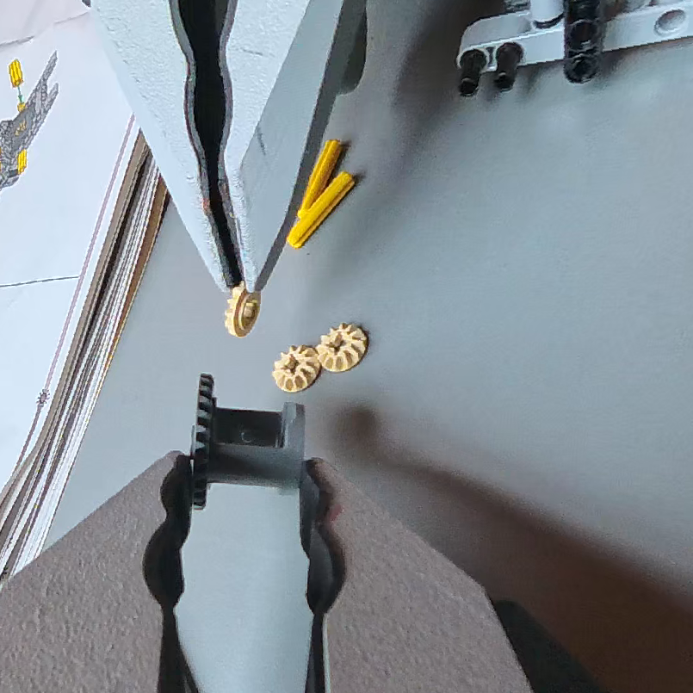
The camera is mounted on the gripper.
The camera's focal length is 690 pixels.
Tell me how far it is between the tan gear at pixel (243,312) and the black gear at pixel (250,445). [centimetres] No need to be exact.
4 cm
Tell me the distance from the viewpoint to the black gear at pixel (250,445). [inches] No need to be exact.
6 in
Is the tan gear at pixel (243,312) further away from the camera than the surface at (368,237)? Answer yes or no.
No
